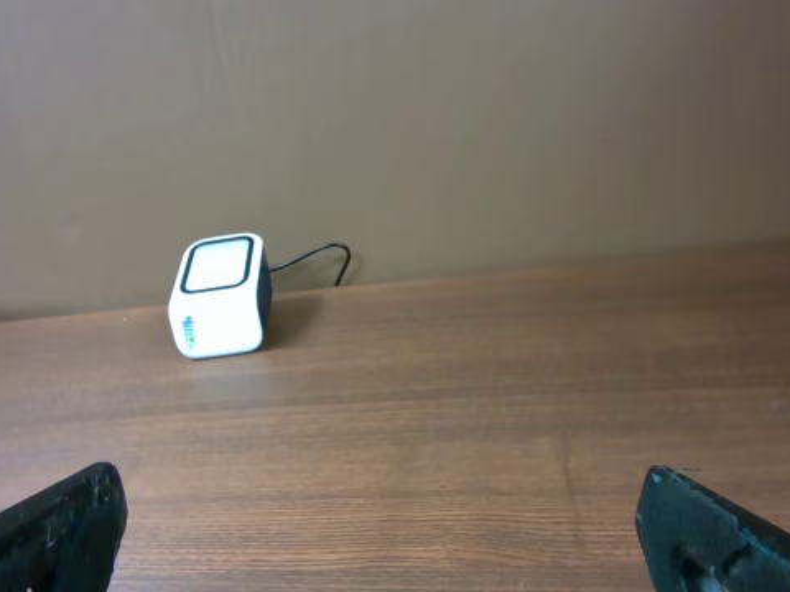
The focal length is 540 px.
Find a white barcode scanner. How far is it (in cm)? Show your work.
Pixel: (224, 290)
Edges: (169, 303), (271, 289)
Span in the image = √((271 - 169)² + (303 - 289)²) = 103 px
Physical span ≈ 9.8 cm
Depth = focal length · physical span / span in the image = 540 · 9.8 / 103 = 51.4 cm
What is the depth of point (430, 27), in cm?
53.0
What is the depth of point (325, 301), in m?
0.61
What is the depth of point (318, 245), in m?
0.64
